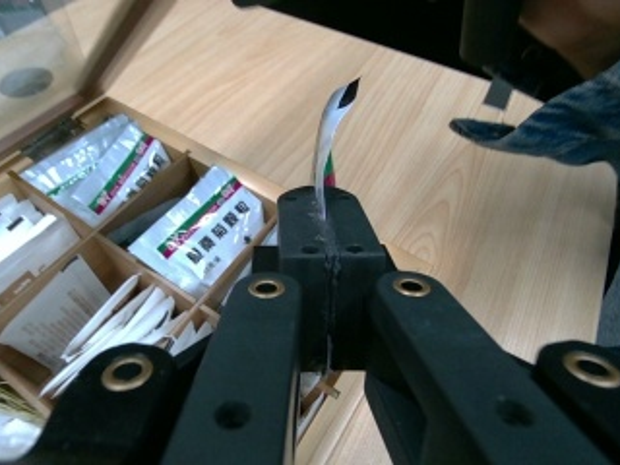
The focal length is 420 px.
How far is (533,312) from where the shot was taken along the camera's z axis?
0.283 metres

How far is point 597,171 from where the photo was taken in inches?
14.48

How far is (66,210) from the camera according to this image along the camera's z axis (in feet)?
0.695

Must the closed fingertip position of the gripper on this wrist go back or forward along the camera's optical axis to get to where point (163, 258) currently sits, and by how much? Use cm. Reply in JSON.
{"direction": "forward", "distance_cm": 8.8}

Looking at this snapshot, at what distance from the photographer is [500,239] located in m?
0.317

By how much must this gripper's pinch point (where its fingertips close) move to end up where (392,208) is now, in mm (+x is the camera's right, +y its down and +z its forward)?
(59, -21, 214)

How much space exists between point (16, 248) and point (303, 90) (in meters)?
0.289

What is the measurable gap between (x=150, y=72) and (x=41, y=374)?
1.033ft

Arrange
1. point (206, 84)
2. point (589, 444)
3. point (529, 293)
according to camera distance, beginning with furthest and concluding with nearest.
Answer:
point (206, 84) > point (529, 293) > point (589, 444)

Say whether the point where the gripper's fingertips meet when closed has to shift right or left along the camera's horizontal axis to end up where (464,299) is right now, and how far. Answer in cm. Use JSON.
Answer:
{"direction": "right", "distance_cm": 9.8}

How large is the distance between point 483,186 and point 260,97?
0.213m

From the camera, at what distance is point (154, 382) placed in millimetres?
56

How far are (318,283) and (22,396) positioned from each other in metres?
0.148

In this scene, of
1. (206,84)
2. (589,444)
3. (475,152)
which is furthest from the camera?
(206,84)

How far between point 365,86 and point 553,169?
0.183 m

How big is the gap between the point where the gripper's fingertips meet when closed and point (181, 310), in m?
0.108

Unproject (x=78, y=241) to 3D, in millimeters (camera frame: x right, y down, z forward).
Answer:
(-114, 4, 200)

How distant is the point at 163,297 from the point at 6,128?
13.3cm

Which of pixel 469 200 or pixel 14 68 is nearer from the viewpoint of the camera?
pixel 14 68

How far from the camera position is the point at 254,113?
15.04 inches

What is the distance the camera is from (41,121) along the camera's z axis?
235 mm

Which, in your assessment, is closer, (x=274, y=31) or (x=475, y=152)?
(x=475, y=152)

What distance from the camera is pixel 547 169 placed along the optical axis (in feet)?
1.197

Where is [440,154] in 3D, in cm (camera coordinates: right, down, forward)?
(11.1, -6.7, 36.7)

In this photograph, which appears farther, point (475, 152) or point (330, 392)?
point (475, 152)

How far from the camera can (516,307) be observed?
284 millimetres

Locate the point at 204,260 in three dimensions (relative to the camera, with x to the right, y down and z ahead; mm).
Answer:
(-53, 14, 209)
